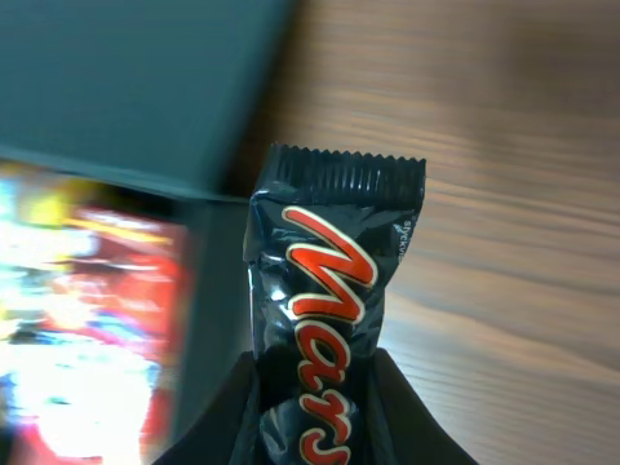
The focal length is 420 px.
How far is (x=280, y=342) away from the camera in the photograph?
0.250 feet

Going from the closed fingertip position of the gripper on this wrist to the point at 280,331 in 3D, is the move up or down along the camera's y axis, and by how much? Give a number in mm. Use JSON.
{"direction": "up", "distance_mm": 17}

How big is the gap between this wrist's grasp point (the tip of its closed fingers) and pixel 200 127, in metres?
0.127

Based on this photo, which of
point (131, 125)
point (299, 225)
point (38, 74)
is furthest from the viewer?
point (38, 74)

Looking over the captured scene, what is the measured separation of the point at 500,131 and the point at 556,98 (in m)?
0.029

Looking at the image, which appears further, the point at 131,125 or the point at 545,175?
the point at 545,175

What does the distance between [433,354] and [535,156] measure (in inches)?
4.57

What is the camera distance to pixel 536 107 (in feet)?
0.687

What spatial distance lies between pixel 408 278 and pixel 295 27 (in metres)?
0.155

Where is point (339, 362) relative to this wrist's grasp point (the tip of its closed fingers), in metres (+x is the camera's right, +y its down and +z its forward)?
(0.006, -0.011, -0.020)

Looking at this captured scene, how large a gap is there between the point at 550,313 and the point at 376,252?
0.183 meters

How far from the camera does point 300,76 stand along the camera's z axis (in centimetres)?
23.9

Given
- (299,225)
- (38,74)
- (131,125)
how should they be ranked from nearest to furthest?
(299,225) < (131,125) < (38,74)

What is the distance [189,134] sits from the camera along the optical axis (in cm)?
18.0

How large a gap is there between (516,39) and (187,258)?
193 millimetres

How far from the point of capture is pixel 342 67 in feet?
0.762

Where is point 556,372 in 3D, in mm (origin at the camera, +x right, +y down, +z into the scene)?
(126, 72, 215)

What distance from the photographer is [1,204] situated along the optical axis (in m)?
0.202

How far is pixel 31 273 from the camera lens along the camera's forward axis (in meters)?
0.254

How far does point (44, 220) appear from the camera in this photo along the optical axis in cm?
20.2

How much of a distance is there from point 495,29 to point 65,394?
27.7 centimetres

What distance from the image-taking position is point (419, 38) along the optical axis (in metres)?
0.221

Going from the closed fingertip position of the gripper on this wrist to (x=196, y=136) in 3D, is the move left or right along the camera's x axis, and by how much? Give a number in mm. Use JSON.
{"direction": "left", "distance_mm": 48}

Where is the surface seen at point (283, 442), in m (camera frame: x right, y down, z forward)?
(-0.005, 0.039, 0.078)

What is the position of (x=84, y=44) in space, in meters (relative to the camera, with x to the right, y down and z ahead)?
(-0.117, -0.097, 0.214)

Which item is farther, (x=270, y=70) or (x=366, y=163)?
(x=270, y=70)

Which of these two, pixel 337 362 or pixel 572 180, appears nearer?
pixel 337 362
